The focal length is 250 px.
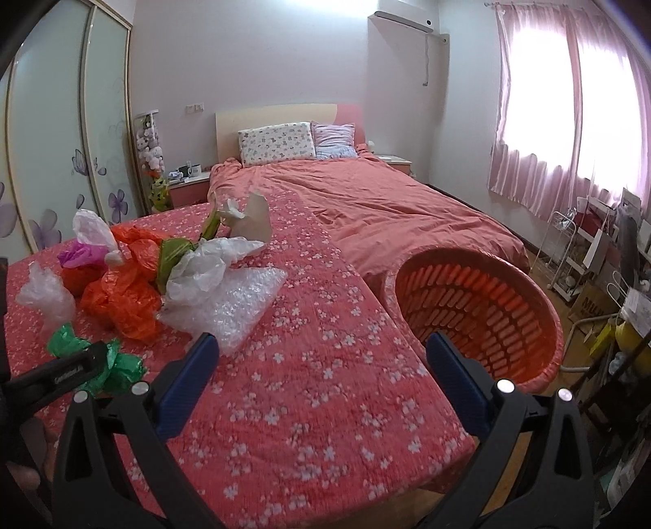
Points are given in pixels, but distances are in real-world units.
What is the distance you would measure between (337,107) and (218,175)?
1.351 m

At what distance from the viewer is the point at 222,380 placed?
17.6cm

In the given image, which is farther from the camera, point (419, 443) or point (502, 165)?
point (502, 165)

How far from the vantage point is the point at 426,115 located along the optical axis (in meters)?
2.487

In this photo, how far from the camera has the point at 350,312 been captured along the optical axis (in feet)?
0.810

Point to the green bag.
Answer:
(118, 362)

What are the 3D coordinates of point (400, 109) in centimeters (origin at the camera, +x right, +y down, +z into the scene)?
(87.6, -180.5, 236.9)

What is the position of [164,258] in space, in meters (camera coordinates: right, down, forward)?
(-0.164, -0.008, 0.219)

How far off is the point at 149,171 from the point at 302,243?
7.371 ft

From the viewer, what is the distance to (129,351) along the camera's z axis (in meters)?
0.182

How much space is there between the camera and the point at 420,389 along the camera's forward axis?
0.562 feet

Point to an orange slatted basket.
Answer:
(545,309)

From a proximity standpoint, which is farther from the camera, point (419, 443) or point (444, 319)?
point (444, 319)

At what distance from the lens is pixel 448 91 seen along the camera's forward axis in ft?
7.182

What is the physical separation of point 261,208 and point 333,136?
218.5cm

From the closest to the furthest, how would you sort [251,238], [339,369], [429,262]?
[339,369]
[251,238]
[429,262]

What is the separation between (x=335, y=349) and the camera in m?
0.207

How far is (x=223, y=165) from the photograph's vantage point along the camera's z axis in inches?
74.67

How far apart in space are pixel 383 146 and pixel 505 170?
1.386 m
